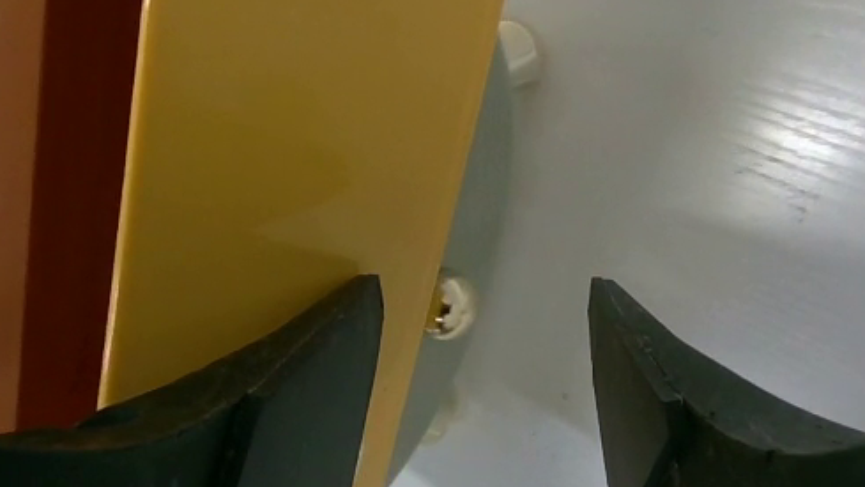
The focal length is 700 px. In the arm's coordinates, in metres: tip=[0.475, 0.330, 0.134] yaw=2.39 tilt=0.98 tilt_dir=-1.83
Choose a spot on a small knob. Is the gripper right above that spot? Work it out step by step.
Small knob: pixel (450, 309)
Going straight down, the gripper lands at: (680, 246)
Error right in the image: about -0.057 m
Error up in the image: about -0.020 m
Image right, in the arm's axes = (cos(yaw), sin(yaw)) = (cos(2.39), sin(2.39)) = (-0.731, 0.683)
Image up, in the arm's axes = (-sin(yaw), cos(yaw)) = (-0.683, -0.731)
Move = error right * image right + error up * image up = -0.057 * (-0.731, 0.683) + (-0.020) * (-0.683, -0.731) = (0.055, -0.024) m
New position = tip + move = (0.475, 0.330) + (0.055, -0.024) = (0.530, 0.306) m
Distance to move = sqrt(0.055^2 + (-0.024)^2) = 0.060 m
Lined up (within 0.02 m)? 0.060 >= 0.02, so no
